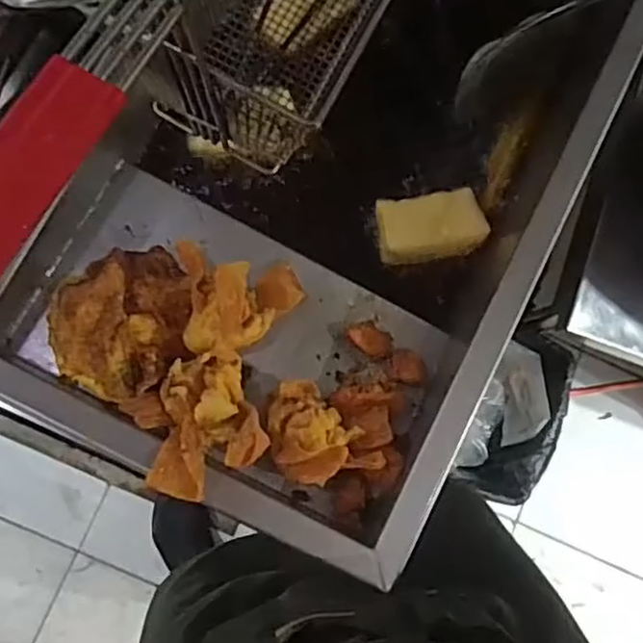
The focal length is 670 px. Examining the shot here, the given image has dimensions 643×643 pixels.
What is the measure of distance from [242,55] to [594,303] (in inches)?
22.51

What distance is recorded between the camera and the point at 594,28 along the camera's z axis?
0.68 metres

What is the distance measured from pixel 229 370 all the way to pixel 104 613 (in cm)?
105.7

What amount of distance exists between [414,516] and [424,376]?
13.3cm

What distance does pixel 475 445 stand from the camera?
112.2cm

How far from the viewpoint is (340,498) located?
58.8 cm

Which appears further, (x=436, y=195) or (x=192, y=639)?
(x=436, y=195)

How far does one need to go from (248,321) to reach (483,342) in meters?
0.20

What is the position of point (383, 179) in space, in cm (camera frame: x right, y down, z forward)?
(6.8, -15.6, 73.3)

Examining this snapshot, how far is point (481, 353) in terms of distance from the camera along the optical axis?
0.55 meters

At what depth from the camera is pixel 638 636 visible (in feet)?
4.89

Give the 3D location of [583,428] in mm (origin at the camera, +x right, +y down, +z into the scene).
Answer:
(595, 243, 1516)

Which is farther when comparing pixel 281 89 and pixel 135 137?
pixel 135 137

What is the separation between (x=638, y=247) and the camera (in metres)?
0.95

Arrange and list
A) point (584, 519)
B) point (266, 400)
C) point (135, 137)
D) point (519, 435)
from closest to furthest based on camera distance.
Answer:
1. point (266, 400)
2. point (135, 137)
3. point (519, 435)
4. point (584, 519)

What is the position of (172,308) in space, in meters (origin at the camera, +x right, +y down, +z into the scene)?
(-0.131, -0.011, 0.590)

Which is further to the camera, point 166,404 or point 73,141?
point 166,404

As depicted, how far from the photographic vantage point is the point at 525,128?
71.0 centimetres

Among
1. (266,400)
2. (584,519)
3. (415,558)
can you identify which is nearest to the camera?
(415,558)

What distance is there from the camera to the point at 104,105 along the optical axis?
0.846 ft

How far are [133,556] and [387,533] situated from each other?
40.30 inches

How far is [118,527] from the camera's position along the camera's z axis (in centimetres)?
139.4

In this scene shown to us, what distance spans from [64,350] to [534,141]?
20.33 inches
